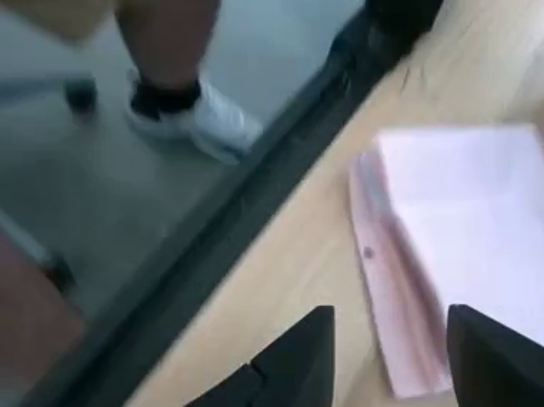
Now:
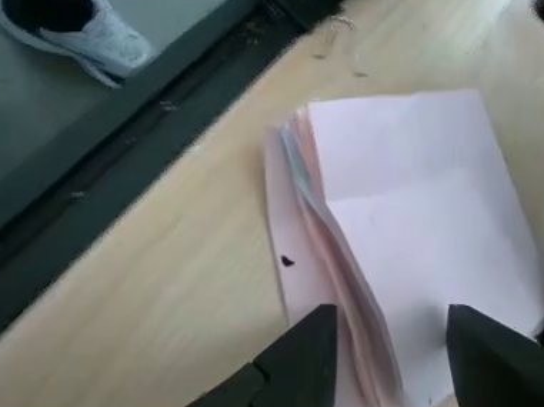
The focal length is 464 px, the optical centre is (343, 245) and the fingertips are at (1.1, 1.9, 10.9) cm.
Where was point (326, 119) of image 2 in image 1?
[394, 148]
